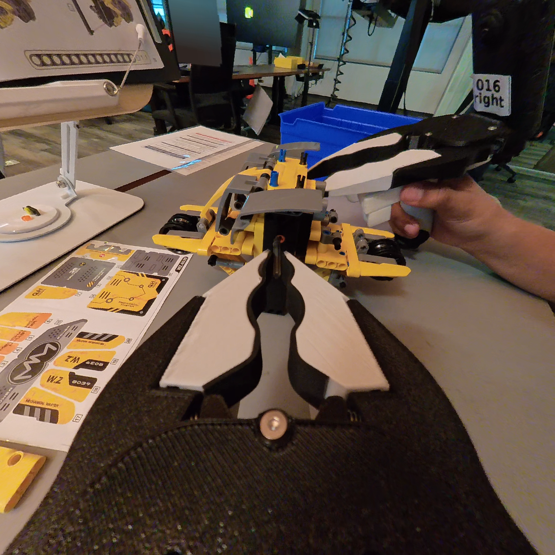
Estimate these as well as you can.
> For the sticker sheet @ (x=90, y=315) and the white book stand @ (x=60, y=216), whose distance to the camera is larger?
My answer is the white book stand.
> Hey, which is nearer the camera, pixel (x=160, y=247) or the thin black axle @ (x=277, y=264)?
Should be the thin black axle @ (x=277, y=264).
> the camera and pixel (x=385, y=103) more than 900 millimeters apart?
yes
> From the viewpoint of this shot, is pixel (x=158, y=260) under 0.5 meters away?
yes
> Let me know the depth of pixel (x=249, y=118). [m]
It's roughly 2.907 meters from the lens.
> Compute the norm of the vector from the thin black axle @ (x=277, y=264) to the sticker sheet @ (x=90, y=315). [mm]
About 187 millimeters.
